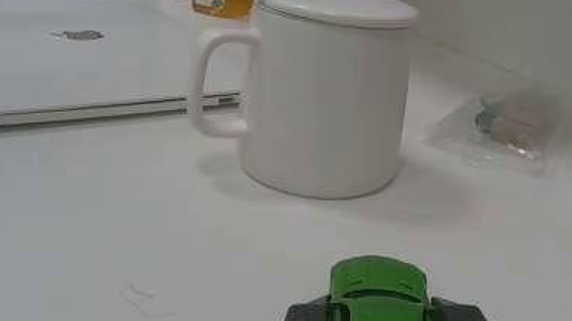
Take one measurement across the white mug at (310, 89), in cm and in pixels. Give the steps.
Real size ~ 10.8 cm
Edges: (191, 76), (404, 101)
Apparent size = sqrt((404 - 191)**2 + (101 - 76)**2) = 214 px
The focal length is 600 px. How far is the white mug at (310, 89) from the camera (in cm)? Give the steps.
Distance = focal length * real size / apparent size = 600 * 10.8 / 214 = 30.3 cm
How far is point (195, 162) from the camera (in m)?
0.336
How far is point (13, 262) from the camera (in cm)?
23.6
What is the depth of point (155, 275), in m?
0.239
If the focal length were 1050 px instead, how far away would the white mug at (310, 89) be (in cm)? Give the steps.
Distance = focal length * real size / apparent size = 1050 * 10.8 / 214 = 53.0 cm
